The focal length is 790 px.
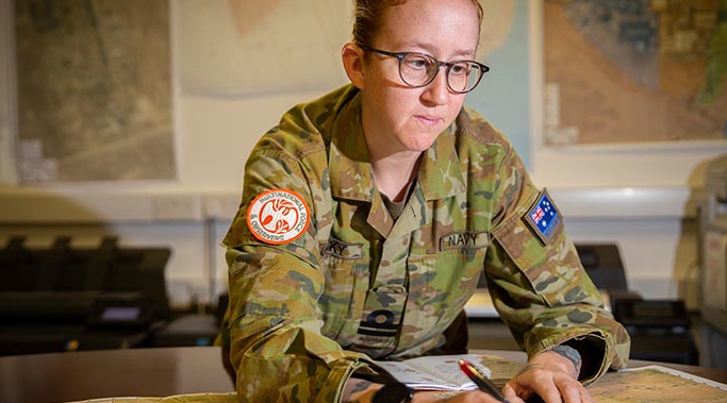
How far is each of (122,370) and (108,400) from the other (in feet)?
0.80

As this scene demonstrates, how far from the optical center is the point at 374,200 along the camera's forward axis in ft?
4.34

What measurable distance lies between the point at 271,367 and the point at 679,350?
1713 millimetres

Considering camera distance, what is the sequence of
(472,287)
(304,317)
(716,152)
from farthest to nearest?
1. (716,152)
2. (472,287)
3. (304,317)

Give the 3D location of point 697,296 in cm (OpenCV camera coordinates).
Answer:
(130, 37, 304)

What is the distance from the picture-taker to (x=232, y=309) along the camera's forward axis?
1167 millimetres

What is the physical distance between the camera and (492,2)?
3086mm

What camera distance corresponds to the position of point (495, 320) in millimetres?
2642

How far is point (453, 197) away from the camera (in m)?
1.37

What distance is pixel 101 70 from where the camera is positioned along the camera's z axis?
3.31 m

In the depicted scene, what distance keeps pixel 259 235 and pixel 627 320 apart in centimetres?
164

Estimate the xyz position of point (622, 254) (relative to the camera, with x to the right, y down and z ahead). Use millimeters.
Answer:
(1027, 211, 3111)

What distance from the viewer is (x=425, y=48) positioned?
3.94 feet

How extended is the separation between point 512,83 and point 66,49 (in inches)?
72.6

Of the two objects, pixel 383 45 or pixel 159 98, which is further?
pixel 159 98

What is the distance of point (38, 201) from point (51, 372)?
2153 mm

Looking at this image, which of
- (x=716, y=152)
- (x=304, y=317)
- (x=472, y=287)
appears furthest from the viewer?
(x=716, y=152)

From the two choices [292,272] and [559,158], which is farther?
[559,158]

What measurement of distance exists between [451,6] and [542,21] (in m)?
1.99

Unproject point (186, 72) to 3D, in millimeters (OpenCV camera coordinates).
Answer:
(-727, -530, 3269)

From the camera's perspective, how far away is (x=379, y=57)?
4.06 ft

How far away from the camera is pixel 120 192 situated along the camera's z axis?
3.32 meters
